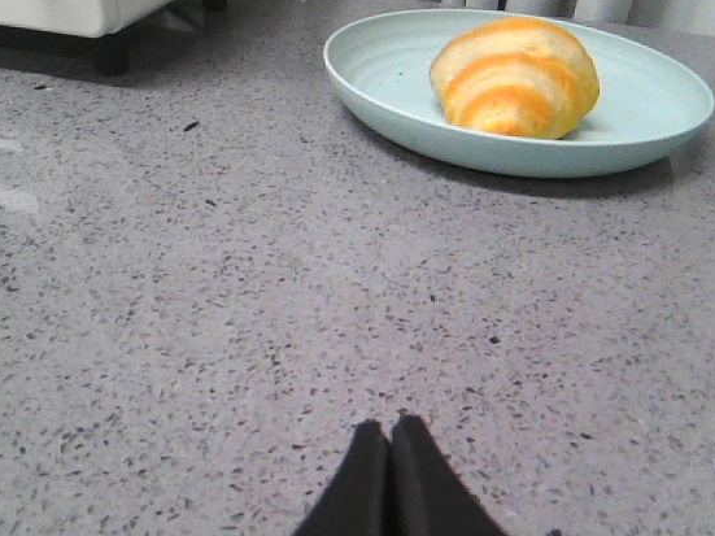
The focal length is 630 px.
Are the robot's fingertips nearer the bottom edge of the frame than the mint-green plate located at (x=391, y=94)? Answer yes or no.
Yes.
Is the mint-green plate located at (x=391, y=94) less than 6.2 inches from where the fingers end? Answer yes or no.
No
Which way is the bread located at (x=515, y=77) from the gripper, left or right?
That's right.
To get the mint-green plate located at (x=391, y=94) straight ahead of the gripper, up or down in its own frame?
It's up.
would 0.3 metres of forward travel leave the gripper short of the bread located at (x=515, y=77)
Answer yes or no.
No
